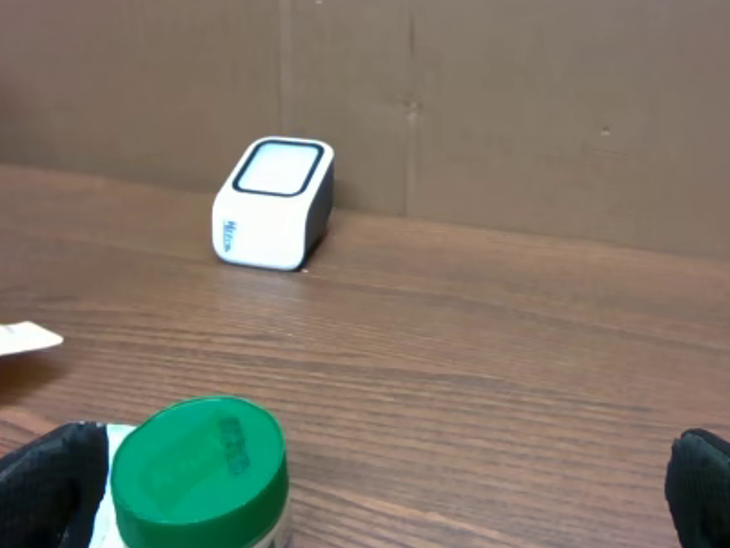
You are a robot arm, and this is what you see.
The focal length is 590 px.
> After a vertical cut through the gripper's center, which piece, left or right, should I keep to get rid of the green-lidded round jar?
Right.
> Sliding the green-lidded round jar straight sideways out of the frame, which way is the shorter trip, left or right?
Left.
